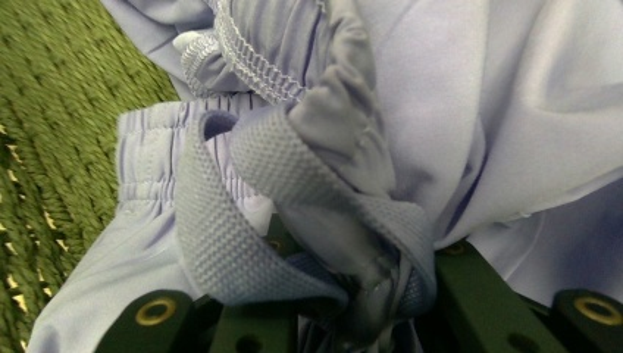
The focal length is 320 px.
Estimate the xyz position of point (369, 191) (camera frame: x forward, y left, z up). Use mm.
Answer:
(65, -12, -3)

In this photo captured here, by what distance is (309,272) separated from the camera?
0.224 feet

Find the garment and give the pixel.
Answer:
(456, 111)

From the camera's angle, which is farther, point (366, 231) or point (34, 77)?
point (34, 77)

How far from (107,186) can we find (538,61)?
17.0 centimetres

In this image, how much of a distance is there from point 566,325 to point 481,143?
41 mm

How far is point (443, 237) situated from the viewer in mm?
78

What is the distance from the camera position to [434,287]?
68 millimetres

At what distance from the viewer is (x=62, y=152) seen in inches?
6.06

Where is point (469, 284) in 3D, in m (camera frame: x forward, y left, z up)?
(0.064, -0.032, -0.022)

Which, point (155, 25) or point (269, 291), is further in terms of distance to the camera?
point (155, 25)

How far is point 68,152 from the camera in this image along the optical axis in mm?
154

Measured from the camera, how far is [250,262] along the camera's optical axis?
6.1 centimetres

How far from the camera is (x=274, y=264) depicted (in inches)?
2.42

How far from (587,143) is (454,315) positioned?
4.7cm

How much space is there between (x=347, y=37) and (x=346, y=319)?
0.060 m

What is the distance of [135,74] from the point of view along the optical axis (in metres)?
0.157
